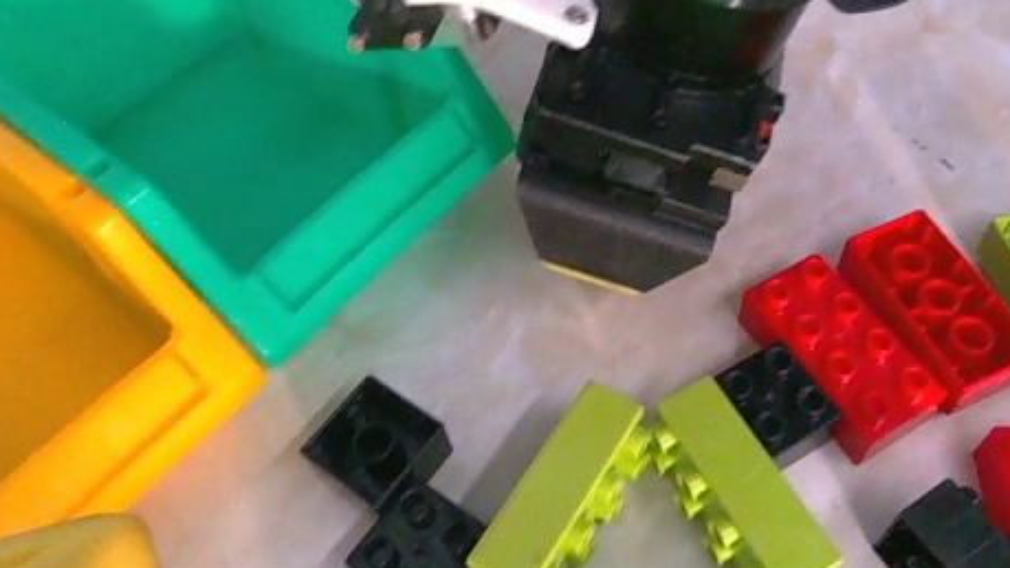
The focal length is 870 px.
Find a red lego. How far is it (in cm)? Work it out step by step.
Location: (905, 265)
Edges: (879, 227), (1001, 389)
Span in the image = sqrt((1001 - 879)**2 + (389 - 227)**2) = 203 px
Real span ~ 6.6 cm
Distance from the camera = focal length * real span / span in the image = 870 * 6.6 / 203 = 28.3 cm
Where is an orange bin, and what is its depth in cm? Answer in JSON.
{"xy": [58, 366], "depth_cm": 30.1}
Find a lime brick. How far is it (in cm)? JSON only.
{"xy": [762, 531], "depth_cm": 23.2}
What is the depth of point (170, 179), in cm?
34.9
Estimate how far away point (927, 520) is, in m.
0.231
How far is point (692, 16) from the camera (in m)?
0.210
